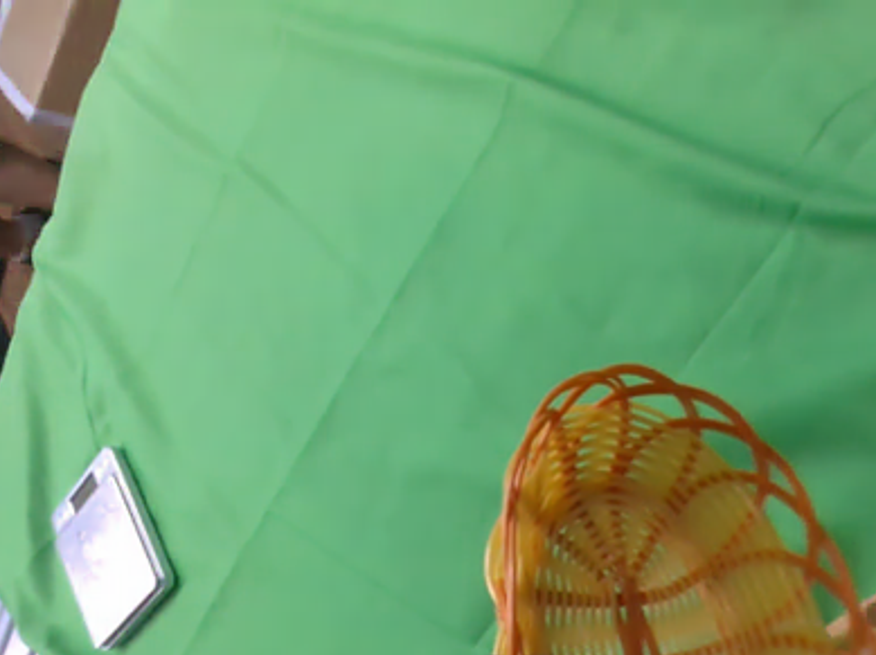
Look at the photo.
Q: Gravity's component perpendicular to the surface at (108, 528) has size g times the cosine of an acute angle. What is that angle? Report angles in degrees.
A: approximately 0°
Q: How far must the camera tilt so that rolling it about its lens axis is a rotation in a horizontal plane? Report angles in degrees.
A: approximately 41°
